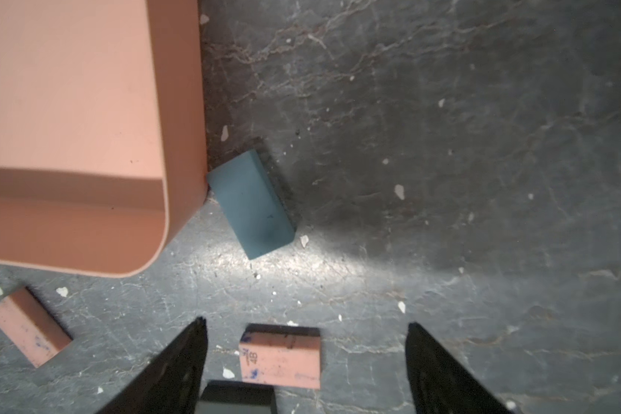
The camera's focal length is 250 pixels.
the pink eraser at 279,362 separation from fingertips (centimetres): 5.6
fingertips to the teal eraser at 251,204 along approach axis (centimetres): 3.9
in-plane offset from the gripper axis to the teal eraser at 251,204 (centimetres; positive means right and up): -2.8, 3.1
